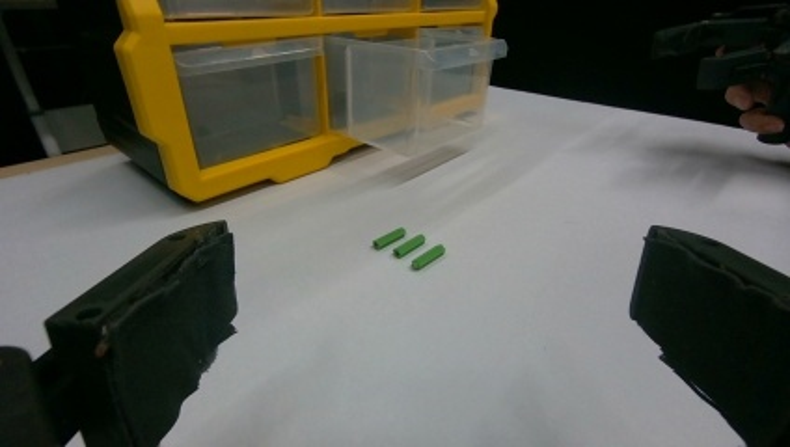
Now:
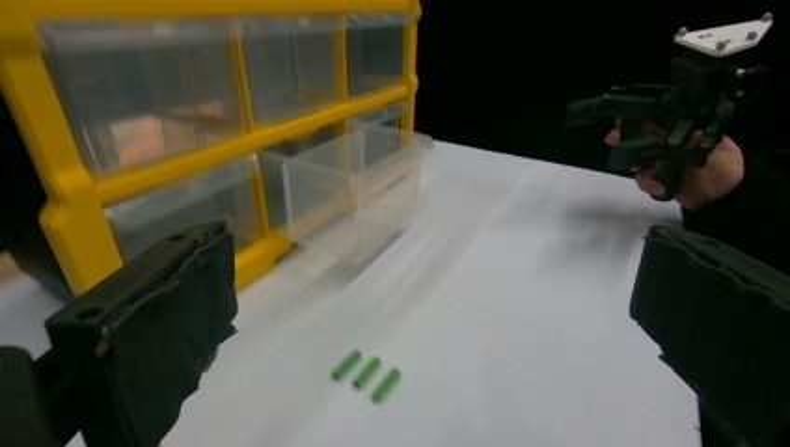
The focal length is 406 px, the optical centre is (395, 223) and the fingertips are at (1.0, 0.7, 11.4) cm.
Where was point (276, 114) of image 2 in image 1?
[346, 6]
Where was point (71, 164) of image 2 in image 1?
out of view
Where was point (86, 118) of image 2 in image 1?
out of view
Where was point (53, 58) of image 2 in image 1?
out of view
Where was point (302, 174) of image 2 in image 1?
[366, 63]
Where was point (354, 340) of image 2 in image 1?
[401, 223]
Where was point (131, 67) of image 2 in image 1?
out of view
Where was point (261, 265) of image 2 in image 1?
[318, 159]
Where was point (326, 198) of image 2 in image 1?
[389, 94]
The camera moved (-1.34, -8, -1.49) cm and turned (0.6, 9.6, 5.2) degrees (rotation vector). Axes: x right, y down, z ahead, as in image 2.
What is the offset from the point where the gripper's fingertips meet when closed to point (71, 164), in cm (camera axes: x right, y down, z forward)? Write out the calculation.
Match in image 1: out of view, so can't triangulate
Estimated depth ~ 21.3 cm
Right of the camera ~ -17.2 cm
Down from the camera ~ -3.1 cm
Offset = (right, down, depth) - fingertips = (-17.2, -3.1, 21.3) - (1.0, 0.7, 11.4) = (-18.2, -3.8, 9.9) cm
If I closed now, would that point be between the fingertips? no
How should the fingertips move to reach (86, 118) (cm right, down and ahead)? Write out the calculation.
Match in image 1: out of view, so can't triangulate
Estimated depth ~ 22.2 cm
Right of the camera ~ -17.1 cm
Down from the camera ~ -5.9 cm
Offset = (right, down, depth) - fingertips = (-17.1, -5.9, 22.2) - (1.0, 0.7, 11.4) = (-18.1, -6.6, 10.8) cm
If I closed now, would that point be between the fingertips? no
